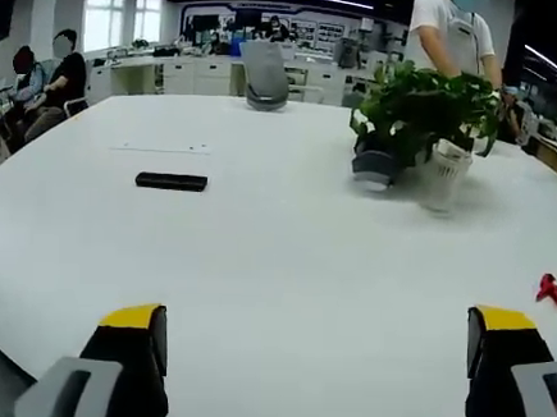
Camera-to-potted plant at pixel (420,118) range?
0.480 meters.

From the camera, how far is the remote control at pixel (172,182)?
0.487 meters.

the depth at the spot at (217,365)?
0.232 meters.

Estimate the distance between the camera and the spot at (462,369).
0.213 meters.

dist the potted plant at pixel (420,118) to the remote control at pixel (172,182)?
0.514 meters.

how far apart the spot at (347,74) and the spot at (346,170)
2.118 meters.

If I'm looking through this camera, how far away is the spot at (95,251)?
0.330 meters.

